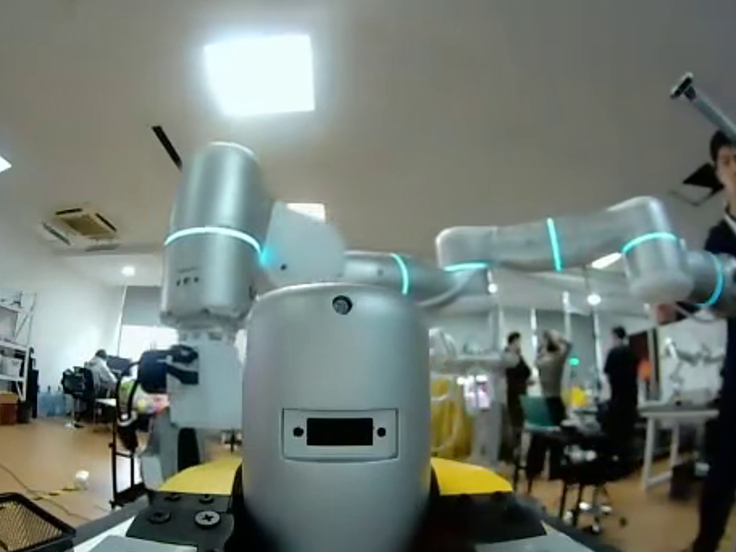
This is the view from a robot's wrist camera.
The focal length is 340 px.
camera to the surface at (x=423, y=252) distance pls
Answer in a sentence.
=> Looking through the camera, the surface at (x=423, y=252) is about 4.088 metres away.
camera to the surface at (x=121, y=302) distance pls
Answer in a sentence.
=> Looking through the camera, the surface at (x=121, y=302) is about 4.857 metres away.
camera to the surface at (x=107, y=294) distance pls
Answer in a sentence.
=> Looking through the camera, the surface at (x=107, y=294) is about 4.523 metres away.
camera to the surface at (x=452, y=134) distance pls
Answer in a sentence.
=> Looking through the camera, the surface at (x=452, y=134) is about 2.236 metres away.
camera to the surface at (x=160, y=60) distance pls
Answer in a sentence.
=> Looking through the camera, the surface at (x=160, y=60) is about 1.442 metres away.
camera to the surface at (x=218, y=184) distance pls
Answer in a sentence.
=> Looking through the camera, the surface at (x=218, y=184) is about 0.301 metres away.
